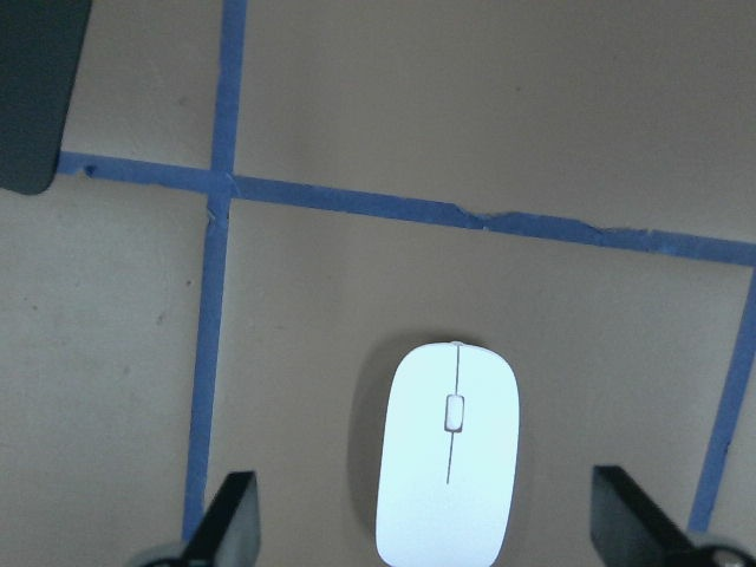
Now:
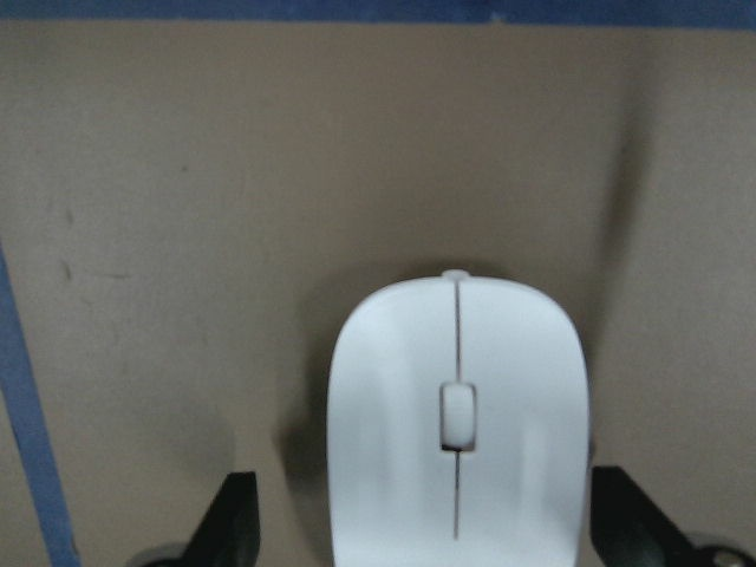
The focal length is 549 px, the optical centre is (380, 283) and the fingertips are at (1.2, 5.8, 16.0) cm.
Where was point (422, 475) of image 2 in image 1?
[432, 442]
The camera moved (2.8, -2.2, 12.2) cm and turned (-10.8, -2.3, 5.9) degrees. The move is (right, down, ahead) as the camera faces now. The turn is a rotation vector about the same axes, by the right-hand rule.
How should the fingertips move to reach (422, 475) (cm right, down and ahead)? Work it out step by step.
Match in image 1: (432, 442)
Lens distortion: small
With the camera's turn undone = (432, 442) rotated by (10.8, 2.3, -5.9) degrees = (463, 328)
Disparity in y = 328 − 475 = -147 px
Pixels from centre = 328 − 283 = 45 px
Depth = (focal length × move down − pixels from centre × move ahead) ÷ disparity = (549 × (-2.2) − 45 × 12.2) ÷ (-147) = (-1207.8 − 549) ÷ (-147) = -1756.8 ÷ (-147) = 12.0 cm
Right of the camera = (x − centre x) × depth ÷ focal length = (422 − 380) × 12.0 ÷ 549 = 0.9 cm
Down from the camera = (y − centre y) × depth ÷ focal length = (475 − 283) × 12.0 ÷ 549 = 4.2 cm
Offset = (right, down, depth) − fingertips = (0.9, 4.2, 12.0) − (1.2, 5.8, 16.0) = (-0.3, -1.6, -4.0) cm
Would the fingertips close on that exact spot? no
